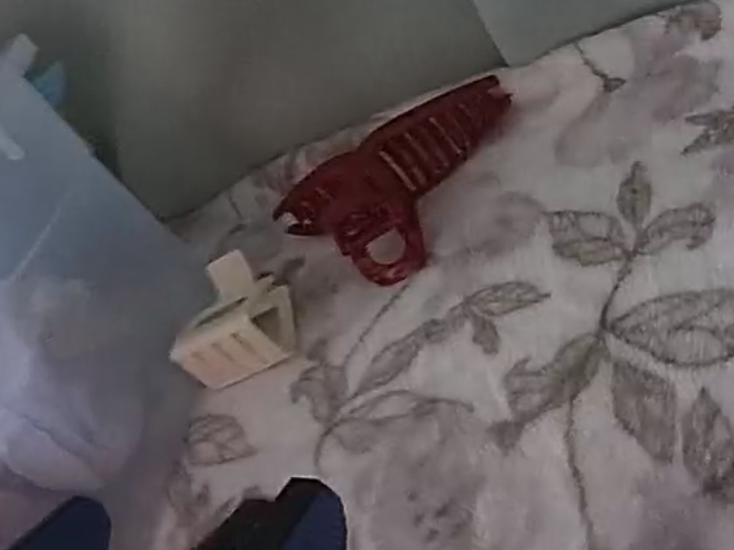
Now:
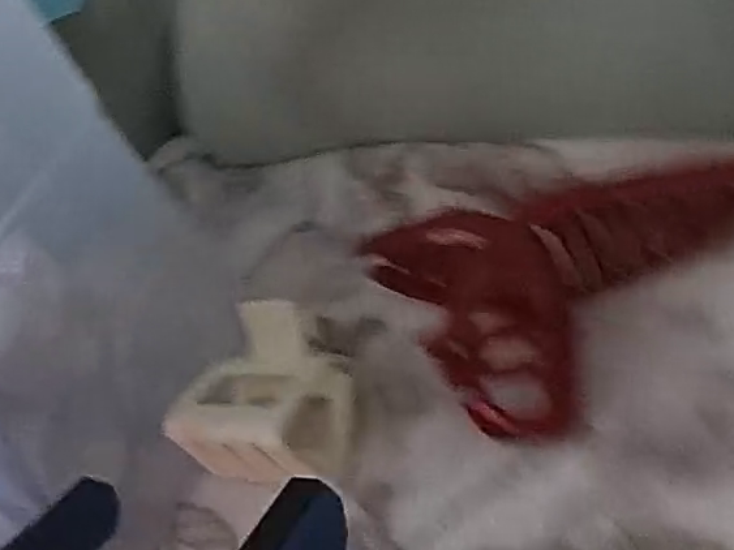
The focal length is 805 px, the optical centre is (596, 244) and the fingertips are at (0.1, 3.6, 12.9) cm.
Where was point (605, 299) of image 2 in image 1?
[433, 190]
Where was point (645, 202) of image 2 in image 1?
[442, 118]
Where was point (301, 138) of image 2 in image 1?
[222, 173]
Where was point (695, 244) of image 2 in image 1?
[479, 139]
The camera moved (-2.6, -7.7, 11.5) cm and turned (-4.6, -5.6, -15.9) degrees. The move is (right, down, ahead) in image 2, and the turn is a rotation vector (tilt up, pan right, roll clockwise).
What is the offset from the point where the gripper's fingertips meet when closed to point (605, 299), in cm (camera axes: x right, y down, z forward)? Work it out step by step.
In image 1: (433, 190)
Lens distortion: small
Without the rotation = (433, 190) rotated by (4.6, 5.6, 15.9) degrees = (541, 95)
Parallax in y = 95 − 299 = -204 px
Pixels from centre = 95 − 244 = -149 px
Depth = (focal length × move down − pixels from centre × move ahead) / parallax = (805 × (-7.7) − (-149) × 11.5) / (-204) = (-6198.5 − (-1713.5)) / (-204) = -4485 / (-204) = 22.0 cm
Right of the camera = (x − centre x) × depth / focal length = (605 − 596) × 22.0 / 805 = 0.2 cm
Down from the camera = (y − centre y) × depth / focal length = (299 − 244) × 22.0 / 805 = 1.5 cm
From the fingertips = (right, down, depth) − fingertips = (0.2, 1.5, 22.0) − (0.1, 3.6, 12.9) = (0.1, -2.1, 9.1) cm
Between the fingers? no
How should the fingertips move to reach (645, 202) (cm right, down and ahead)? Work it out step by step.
In image 1: (442, 118)
Lens distortion: small
Without the rotation = (442, 118) rotated by (4.6, 5.6, 15.9) degrees = (569, 26)
Parallax in y = 26 − 202 = -176 px
Pixels from centre = 26 − 244 = -218 px
Depth = (focal length × move down − pixels from centre × move ahead) / parallax = (805 × (-7.7) − (-218) × 11.5) / (-176) = (-6198.5 − (-2507)) / (-176) = -3691.5 / (-176) = 21.0 cm
Right of the camera = (x − centre x) × depth / focal length = (645 − 596) × 21.0 / 805 = 1.3 cm
Down from the camera = (y − centre y) × depth / focal length = (202 − 244) × 21.0 / 805 = -1.1 cm
From the fingertips = (right, down, depth) − fingertips = (1.3, -1.1, 21.0) − (0.1, 3.6, 12.9) = (1.2, -4.7, 8.1) cm
Between the fingers? no
